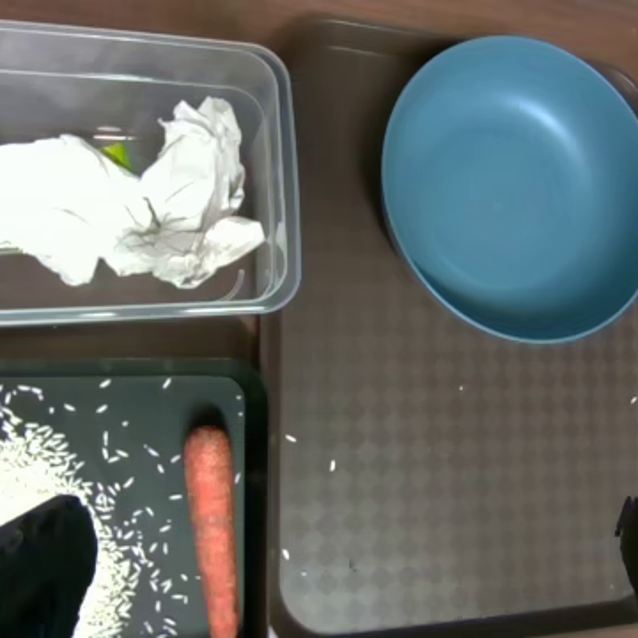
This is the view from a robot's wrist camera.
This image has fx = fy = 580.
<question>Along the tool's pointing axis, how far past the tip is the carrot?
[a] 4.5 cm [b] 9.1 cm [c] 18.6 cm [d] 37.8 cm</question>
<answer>[c]</answer>
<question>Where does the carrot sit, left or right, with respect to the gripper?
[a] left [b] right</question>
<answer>[a]</answer>
